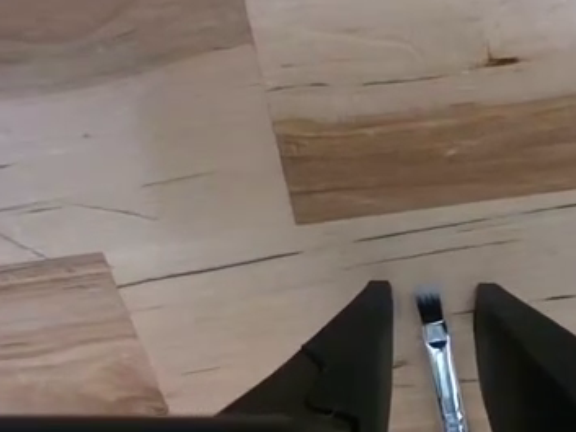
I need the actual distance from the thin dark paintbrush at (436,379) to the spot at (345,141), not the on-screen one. It's about 5.3 centimeters.
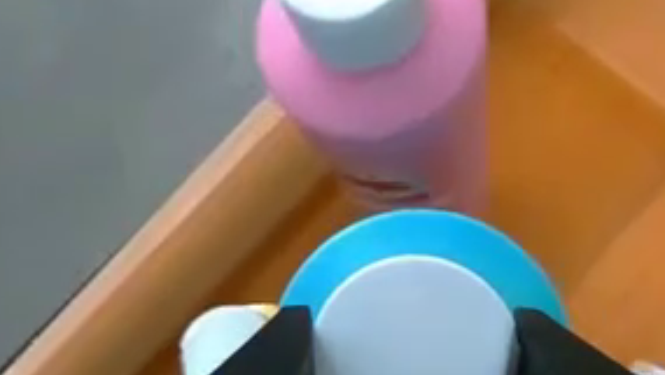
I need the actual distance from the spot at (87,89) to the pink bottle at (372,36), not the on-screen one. It's about 128.7 centimeters.
